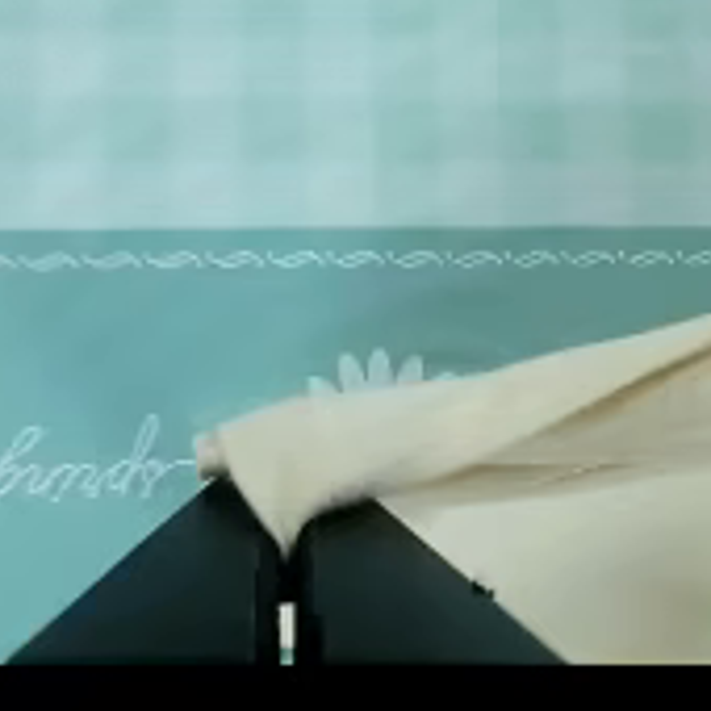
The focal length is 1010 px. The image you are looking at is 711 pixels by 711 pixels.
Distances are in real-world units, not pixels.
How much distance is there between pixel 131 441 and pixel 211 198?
0.14m

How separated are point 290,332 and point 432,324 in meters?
0.08

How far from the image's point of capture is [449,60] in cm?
57.9

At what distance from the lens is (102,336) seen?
54.1 centimetres

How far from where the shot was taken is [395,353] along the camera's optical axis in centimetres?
56.2

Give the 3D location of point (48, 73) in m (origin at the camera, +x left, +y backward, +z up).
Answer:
(0.170, -0.544, 0.156)

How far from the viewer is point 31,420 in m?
0.53

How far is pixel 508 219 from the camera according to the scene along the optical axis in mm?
577

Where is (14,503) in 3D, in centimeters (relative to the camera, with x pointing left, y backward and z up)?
(18.2, -52.9, -7.9)

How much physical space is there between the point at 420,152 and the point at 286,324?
0.12 metres

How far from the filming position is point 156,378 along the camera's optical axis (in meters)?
0.54

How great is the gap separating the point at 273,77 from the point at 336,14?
0.05 metres

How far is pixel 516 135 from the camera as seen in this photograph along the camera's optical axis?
0.58 m

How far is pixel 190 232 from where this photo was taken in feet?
1.81

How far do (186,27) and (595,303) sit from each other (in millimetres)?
280

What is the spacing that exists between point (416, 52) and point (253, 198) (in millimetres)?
128

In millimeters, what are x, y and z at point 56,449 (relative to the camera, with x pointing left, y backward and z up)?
(161, -534, -51)

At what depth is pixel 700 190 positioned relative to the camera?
1.947 feet
